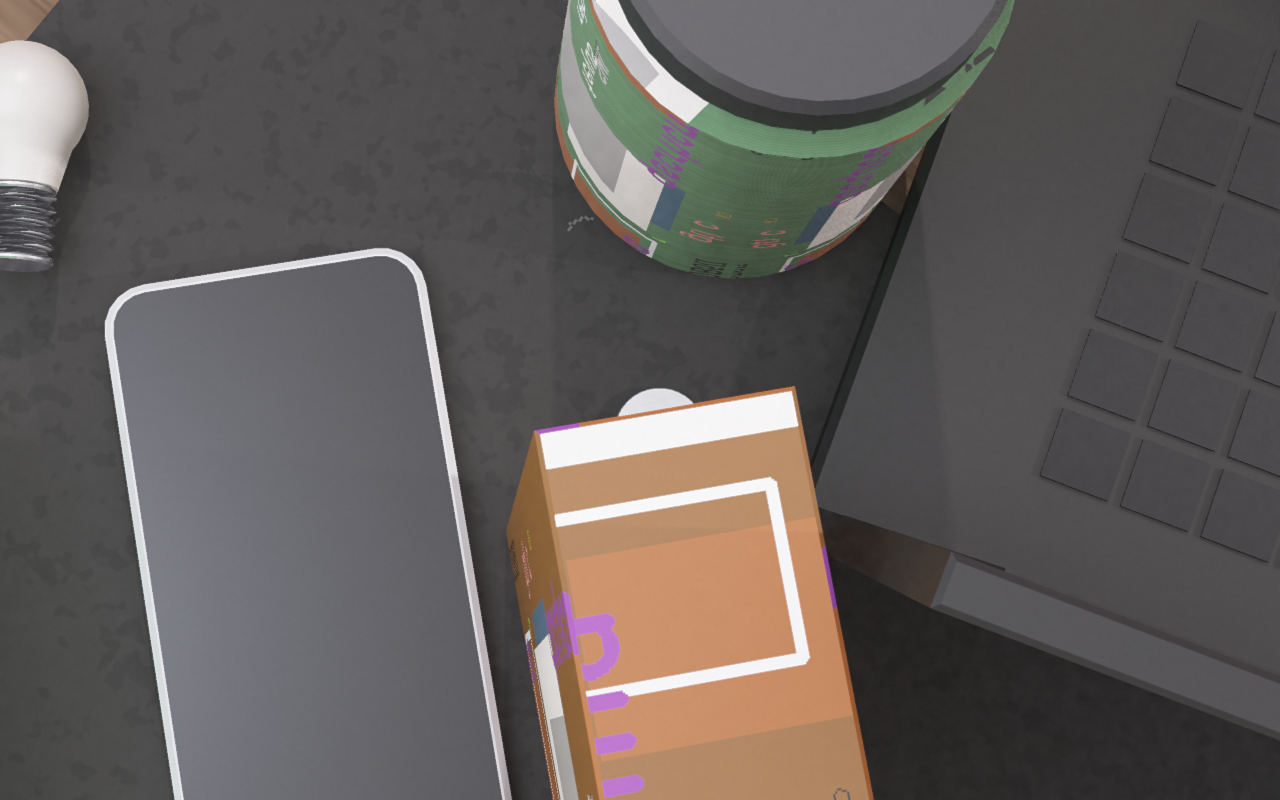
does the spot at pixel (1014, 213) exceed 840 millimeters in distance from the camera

no

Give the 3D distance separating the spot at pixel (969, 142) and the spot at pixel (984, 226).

19 millimeters

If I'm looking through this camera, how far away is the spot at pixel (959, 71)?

450 millimeters

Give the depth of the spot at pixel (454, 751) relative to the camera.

542 millimeters

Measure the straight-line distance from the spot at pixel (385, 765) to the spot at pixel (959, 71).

198 millimeters

